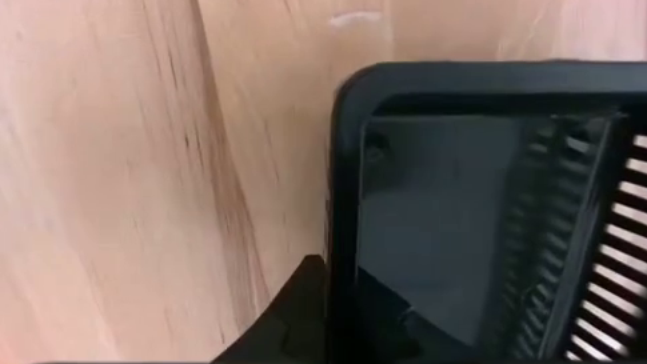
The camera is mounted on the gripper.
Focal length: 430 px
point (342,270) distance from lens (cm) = 8.3
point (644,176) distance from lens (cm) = 13.2
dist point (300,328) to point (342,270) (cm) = 1.8
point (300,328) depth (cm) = 6.7
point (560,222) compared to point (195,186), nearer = point (195,186)
